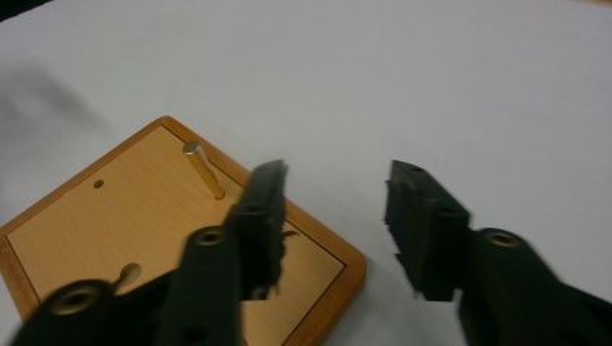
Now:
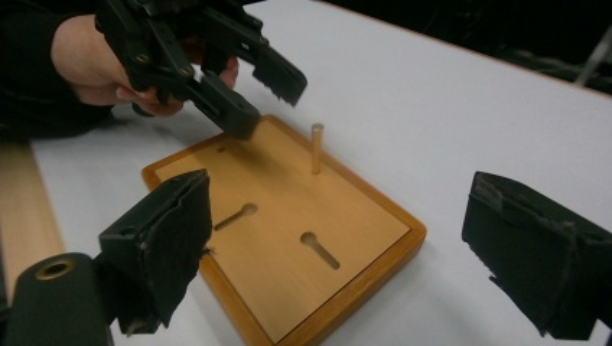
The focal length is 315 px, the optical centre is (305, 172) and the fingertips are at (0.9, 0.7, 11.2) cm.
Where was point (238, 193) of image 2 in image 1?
[118, 251]
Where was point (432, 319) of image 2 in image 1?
out of view
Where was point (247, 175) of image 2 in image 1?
[130, 218]
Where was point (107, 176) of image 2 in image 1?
out of view
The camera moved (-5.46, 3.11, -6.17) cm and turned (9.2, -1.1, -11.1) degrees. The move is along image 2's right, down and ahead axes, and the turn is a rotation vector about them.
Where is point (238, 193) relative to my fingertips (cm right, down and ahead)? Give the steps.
Match in image 1: (118, 251)
Lens distortion: small
Corrected for the turn = (118, 251) rotated by (-9.2, 1.1, 11.1) degrees = (101, 267)
Disparity in x = 101 - 238 = -137 px
Pixels from centre = 101 - 305 = -204 px
Depth = (focal length · move right - pixels from centre · move ahead) / disparity = (315 · (-5.46) - (-204) · (-6.17)) / (-137) = (-1719.9 - 1258.68) / (-137) = -2978.58 / (-137) = 21.7 cm
Right of the camera = (x - centre x) · depth / focal length = (238 - 305) · 21.7 / 315 = -4.6 cm
Down from the camera = (y - centre y) · depth / focal length = (193 - 172) · 21.7 / 315 = 1.4 cm
Offset = (right, down, depth) - fingertips = (-4.6, 1.4, 21.7) - (0.9, 0.7, 11.2) = (-5.5, 0.7, 10.5) cm
If I closed now, would that point be between the fingertips? no
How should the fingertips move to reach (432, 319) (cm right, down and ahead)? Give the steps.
Match in image 1: out of view, so can't triangulate
Depth by eye ≈ 17.3 cm
Right of the camera = (x - centre x) · depth / focal length = (432 - 305) · 17.3 / 315 = 7.0 cm
Down from the camera = (y - centre y) · depth / focal length = (319 - 172) · 17.3 / 315 = 8.1 cm
Offset = (right, down, depth) - fingertips = (7.0, 8.1, 17.3) - (0.9, 0.7, 11.2) = (6.1, 7.4, 6.1) cm
If I closed now, would that point be between the fingertips? no
